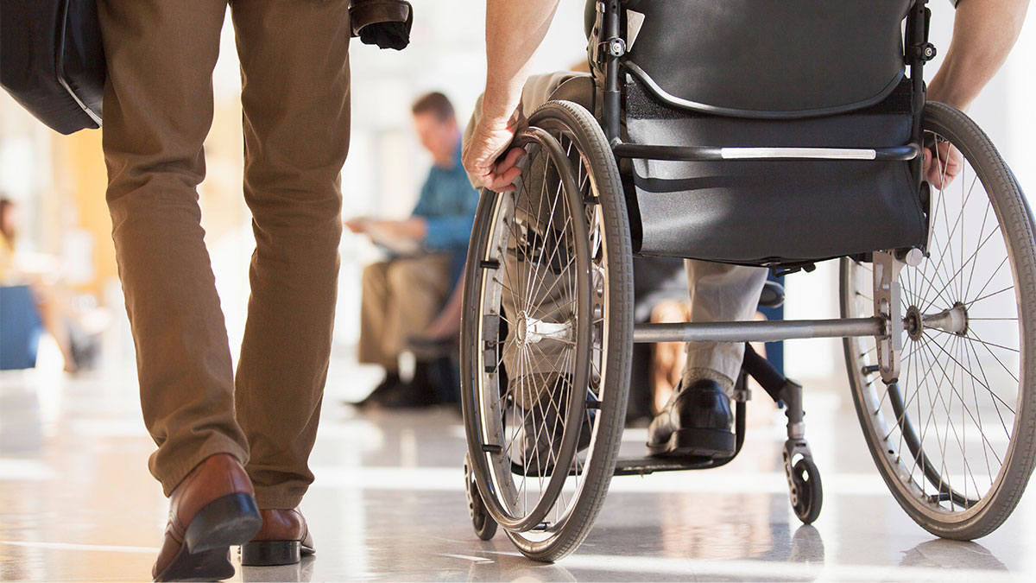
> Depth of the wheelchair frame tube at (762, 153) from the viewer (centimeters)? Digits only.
209
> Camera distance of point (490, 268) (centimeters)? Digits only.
238
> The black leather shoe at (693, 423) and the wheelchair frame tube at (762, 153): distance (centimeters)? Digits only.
51
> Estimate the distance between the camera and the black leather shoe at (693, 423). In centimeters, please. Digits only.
241
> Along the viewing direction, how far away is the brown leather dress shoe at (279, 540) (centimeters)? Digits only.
215
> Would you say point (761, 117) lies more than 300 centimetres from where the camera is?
no
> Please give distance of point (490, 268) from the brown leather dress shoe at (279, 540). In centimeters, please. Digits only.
53
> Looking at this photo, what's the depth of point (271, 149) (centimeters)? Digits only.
214
